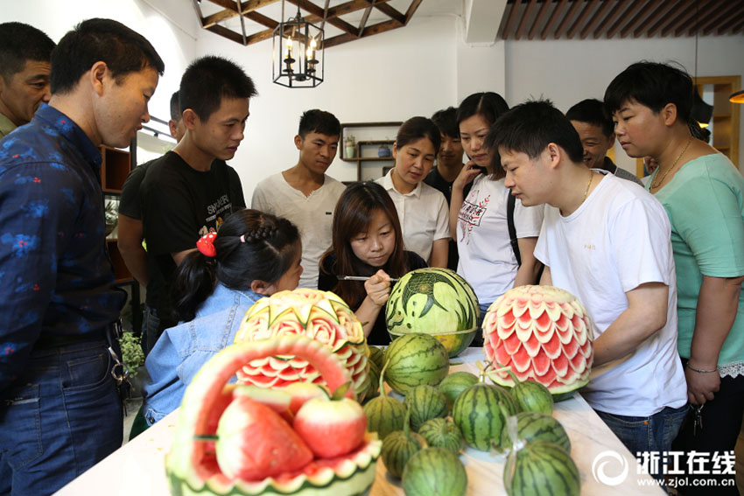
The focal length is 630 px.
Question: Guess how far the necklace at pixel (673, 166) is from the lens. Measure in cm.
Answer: About 163.5cm

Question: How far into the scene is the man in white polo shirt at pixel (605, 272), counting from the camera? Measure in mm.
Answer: About 1359mm

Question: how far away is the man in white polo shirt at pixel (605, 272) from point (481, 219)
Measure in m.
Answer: About 0.658m

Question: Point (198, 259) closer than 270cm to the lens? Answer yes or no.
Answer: Yes

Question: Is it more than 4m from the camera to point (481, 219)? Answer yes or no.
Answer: No

